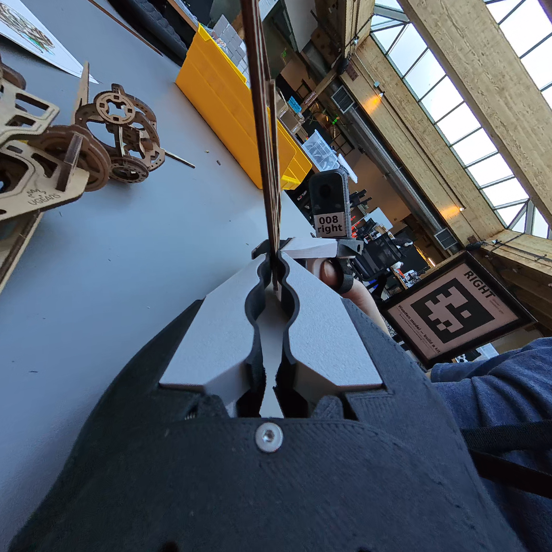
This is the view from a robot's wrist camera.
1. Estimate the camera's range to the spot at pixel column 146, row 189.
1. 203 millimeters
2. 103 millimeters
1
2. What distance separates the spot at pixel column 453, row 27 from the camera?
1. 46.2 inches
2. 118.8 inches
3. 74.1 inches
2
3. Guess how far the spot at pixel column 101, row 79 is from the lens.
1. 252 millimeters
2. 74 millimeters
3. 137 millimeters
1
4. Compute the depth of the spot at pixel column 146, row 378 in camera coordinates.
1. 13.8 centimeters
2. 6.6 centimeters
2
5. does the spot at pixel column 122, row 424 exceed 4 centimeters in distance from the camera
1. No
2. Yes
2
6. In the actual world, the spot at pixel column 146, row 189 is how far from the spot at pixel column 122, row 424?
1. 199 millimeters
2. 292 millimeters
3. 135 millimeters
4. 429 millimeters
1
